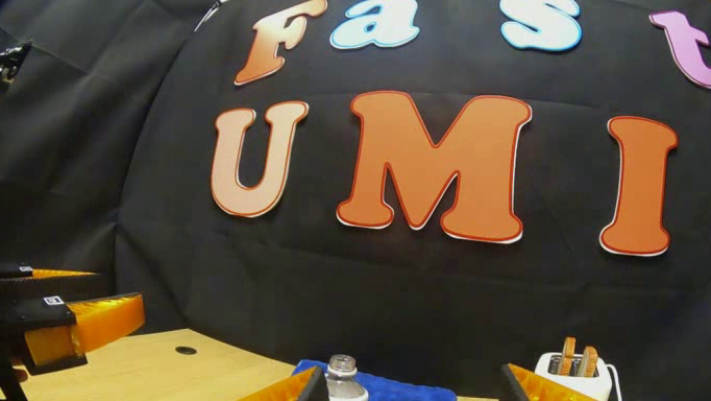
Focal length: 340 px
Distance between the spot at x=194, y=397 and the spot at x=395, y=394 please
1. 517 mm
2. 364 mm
2. 364 mm
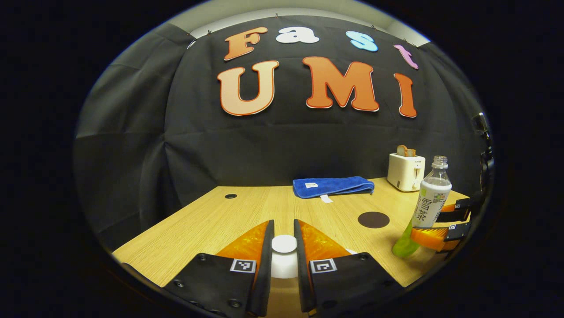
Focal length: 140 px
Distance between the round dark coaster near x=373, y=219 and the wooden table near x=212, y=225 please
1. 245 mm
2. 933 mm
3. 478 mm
3. 478 mm
